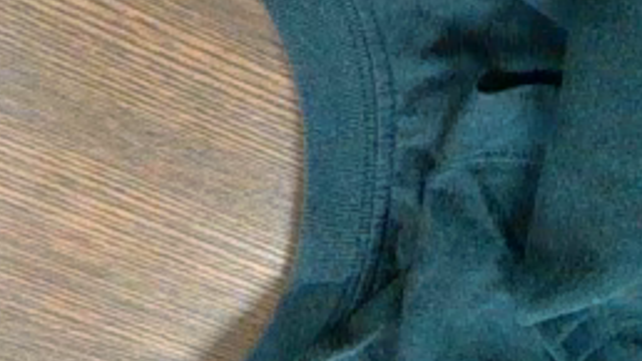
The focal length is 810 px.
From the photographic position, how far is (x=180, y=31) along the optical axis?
201 mm

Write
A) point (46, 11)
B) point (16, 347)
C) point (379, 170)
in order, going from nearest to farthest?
point (46, 11)
point (379, 170)
point (16, 347)

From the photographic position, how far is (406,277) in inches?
8.83

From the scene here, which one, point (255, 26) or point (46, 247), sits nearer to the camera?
point (255, 26)

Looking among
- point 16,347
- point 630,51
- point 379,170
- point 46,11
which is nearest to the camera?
point 630,51

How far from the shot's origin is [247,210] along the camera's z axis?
0.741ft

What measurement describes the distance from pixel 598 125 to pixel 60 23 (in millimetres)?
132

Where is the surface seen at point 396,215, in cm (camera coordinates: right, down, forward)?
(2.1, 0.9, 22.4)

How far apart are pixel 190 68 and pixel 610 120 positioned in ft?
0.339

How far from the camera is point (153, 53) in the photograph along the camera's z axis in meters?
0.204

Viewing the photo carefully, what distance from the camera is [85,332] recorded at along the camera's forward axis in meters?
0.242

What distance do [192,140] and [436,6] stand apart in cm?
7.3

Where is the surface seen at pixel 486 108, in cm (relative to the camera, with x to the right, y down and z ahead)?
(4.1, -1.8, 20.0)

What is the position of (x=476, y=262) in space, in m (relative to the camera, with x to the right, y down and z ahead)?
(0.042, 0.022, 0.220)

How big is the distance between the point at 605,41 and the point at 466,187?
0.055 metres

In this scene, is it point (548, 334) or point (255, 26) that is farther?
point (548, 334)

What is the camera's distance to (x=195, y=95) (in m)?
0.210

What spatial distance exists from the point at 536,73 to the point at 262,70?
7.0 centimetres

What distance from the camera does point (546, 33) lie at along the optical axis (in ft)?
0.657

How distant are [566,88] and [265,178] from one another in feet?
0.270

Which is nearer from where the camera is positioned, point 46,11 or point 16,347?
point 46,11

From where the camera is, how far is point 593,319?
0.236 m

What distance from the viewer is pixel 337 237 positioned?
228mm
